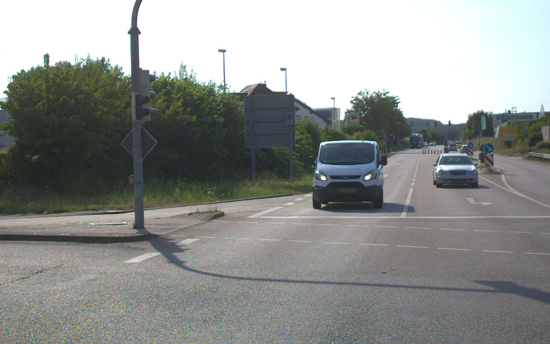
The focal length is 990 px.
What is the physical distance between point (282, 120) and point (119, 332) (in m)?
39.7

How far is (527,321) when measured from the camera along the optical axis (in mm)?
9107

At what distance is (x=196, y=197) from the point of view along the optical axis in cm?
3562

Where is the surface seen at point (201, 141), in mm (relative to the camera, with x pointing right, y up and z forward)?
(-3308, 1354, 44732)

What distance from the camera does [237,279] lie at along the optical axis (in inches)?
486

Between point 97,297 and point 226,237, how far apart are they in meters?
7.95

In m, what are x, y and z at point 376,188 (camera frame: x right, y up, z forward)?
(2.83, -0.46, 27.45)

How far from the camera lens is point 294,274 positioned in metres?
12.8

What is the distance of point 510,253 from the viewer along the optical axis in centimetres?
1538

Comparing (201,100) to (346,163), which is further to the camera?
(201,100)

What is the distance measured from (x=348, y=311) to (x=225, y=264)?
4.53 metres

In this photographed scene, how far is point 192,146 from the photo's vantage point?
4576 cm

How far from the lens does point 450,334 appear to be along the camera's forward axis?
857 cm

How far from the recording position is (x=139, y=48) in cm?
2114

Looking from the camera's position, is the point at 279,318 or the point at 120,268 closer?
the point at 279,318

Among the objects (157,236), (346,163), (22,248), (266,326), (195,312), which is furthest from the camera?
(346,163)

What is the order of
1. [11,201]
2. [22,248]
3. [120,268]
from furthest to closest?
[11,201] → [22,248] → [120,268]

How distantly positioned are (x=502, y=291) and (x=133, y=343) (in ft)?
15.6

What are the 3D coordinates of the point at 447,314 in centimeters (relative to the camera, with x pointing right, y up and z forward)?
(167, -137, 960)

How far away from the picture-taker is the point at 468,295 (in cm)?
1077

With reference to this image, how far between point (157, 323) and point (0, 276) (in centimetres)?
435

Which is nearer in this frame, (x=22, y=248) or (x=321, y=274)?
(x=321, y=274)

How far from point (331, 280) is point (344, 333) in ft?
12.2
